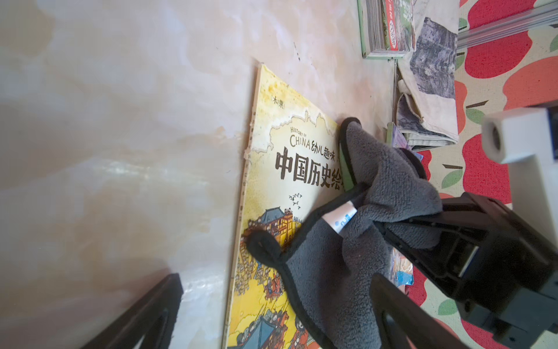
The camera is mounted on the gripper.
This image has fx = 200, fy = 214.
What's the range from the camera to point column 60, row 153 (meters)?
0.070

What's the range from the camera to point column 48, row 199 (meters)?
0.068

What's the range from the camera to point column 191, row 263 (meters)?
0.106

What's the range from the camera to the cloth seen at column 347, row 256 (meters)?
0.169

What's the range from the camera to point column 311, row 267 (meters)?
0.165

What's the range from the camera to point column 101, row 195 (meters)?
0.078

